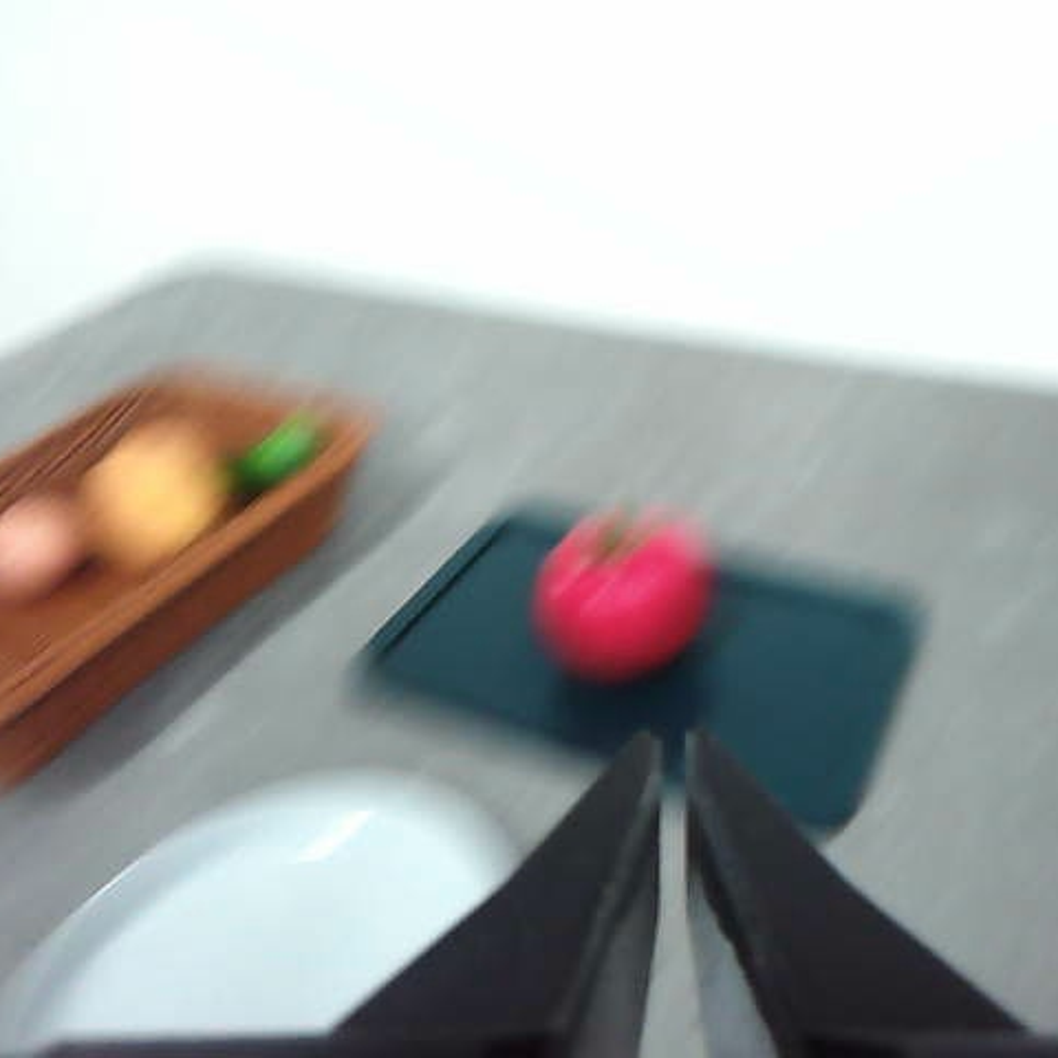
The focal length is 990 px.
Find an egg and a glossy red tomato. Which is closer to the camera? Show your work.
Egg: pixel (25, 552), depth ~ 54.6 cm
Glossy red tomato: pixel (622, 589), depth ~ 46.4 cm
Compare the depths: 46.4 < 54.6
Closer: glossy red tomato
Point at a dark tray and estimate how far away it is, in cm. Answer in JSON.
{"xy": [794, 671], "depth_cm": 49.8}
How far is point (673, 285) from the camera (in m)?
0.81
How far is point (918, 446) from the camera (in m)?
0.66
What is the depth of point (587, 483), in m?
0.65
